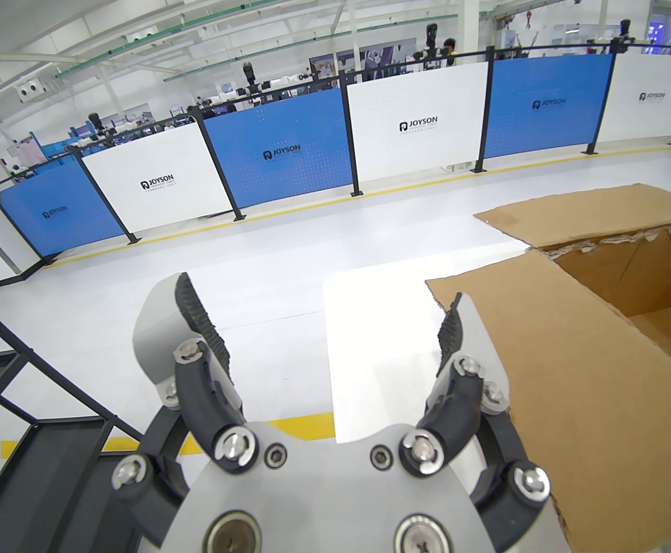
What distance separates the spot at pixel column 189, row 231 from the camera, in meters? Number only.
2.865
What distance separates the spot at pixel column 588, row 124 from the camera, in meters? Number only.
2.534
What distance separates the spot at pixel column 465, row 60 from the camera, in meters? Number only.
2.328
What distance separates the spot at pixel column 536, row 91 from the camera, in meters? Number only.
2.356
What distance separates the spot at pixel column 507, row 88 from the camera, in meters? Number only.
2.341
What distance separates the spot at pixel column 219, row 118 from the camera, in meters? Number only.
2.375
